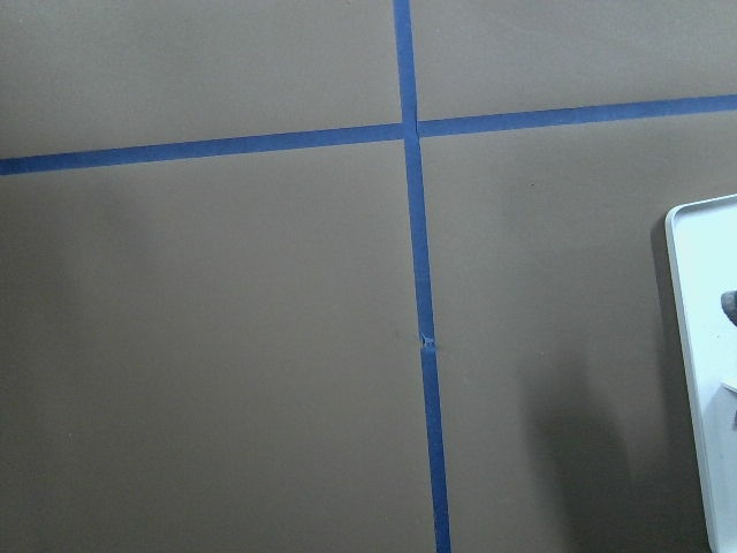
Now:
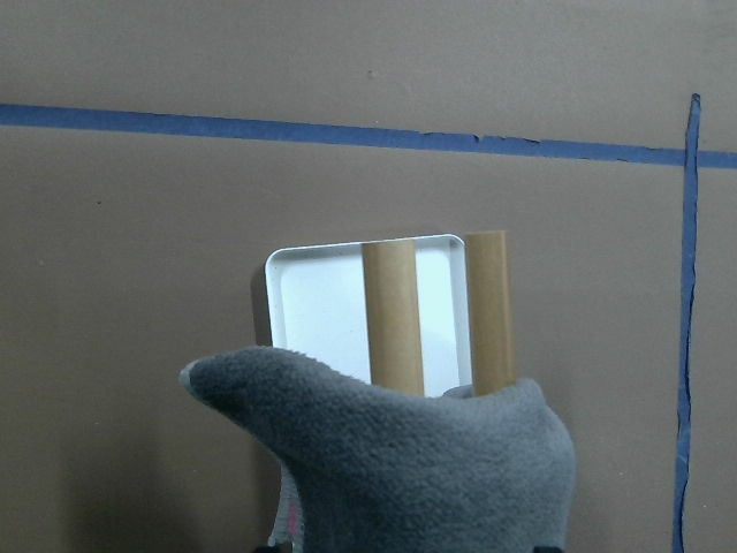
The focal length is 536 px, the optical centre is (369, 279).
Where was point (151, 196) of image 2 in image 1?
[570, 175]
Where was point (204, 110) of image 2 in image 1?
[606, 99]
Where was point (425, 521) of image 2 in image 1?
out of view
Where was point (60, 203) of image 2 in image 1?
[505, 188]
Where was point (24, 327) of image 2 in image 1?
[486, 285]
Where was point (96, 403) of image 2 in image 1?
[540, 338]
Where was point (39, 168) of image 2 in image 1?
[488, 164]
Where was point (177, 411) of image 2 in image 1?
[600, 341]
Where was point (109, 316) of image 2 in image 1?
[546, 271]
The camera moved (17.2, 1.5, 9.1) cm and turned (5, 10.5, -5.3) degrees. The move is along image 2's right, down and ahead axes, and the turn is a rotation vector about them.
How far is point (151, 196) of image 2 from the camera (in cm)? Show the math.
Same point in image 1: (570, 175)
Lens distortion: small
With the camera's turn undone = (570, 175) rotated by (-5, -10.5, 5.3) degrees = (469, 240)
Parallax in x = 469 - 151 = 318 px
Pixels from centre = 469 - 369 = 100 px
Depth = (focal length * move right - pixels from centre * move ahead) / parallax = (536 * 17.2 - 100 * 9.1) / 318 = (9219.2 - 910) / 318 = 8309.2 / 318 = 26.1 cm
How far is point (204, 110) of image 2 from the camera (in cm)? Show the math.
Same point in image 1: (606, 99)
Lens distortion: small
With the camera's turn undone = (606, 99) rotated by (-5, -10.5, 5.3) degrees = (504, 175)
Parallax in x = 504 - 204 = 300 px
Pixels from centre = 504 - 369 = 135 px
Depth = (focal length * move right - pixels from centre * move ahead) / parallax = (536 * 17.2 - 135 * 9.1) / 300 = (9219.2 - 1228.5) / 300 = 7990.7 / 300 = 26.6 cm
